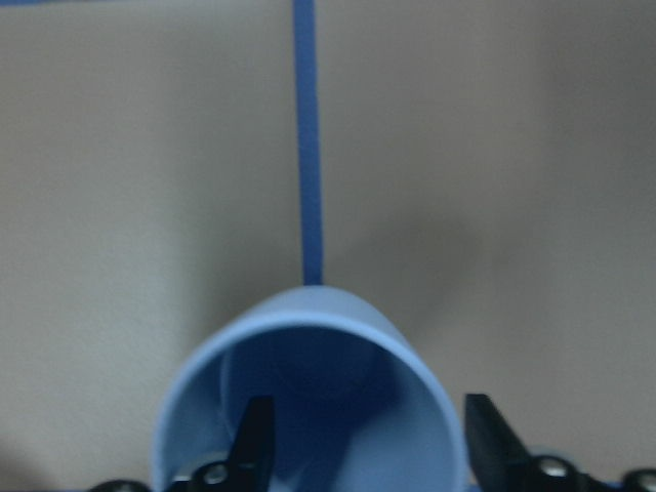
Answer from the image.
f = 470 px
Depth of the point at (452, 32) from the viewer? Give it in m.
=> 0.214 m.
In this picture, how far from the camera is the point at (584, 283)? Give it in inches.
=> 8.7 in.
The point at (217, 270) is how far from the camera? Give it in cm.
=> 22.6 cm.
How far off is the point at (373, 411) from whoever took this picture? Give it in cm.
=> 20.2 cm.
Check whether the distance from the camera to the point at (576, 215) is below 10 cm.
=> No.
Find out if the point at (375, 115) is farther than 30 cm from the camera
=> No.
